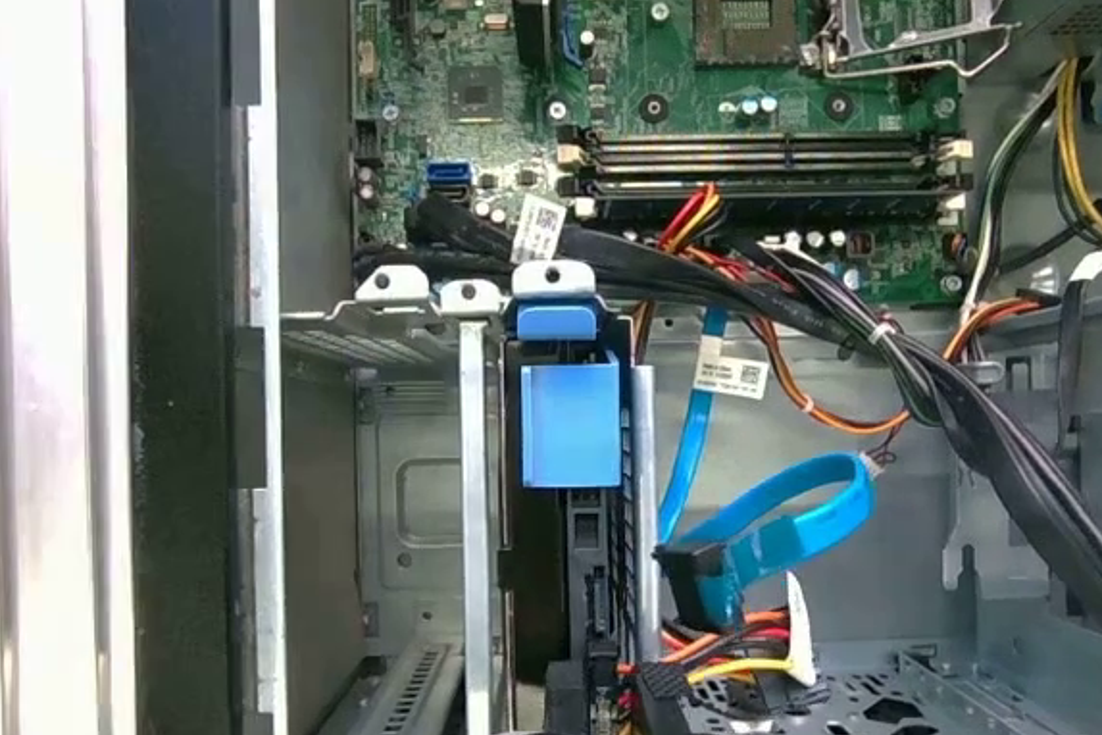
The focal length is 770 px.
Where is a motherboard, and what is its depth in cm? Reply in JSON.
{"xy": [601, 74], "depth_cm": 30.4}
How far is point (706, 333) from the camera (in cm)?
26.0
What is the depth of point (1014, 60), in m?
0.30
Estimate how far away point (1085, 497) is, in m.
0.24
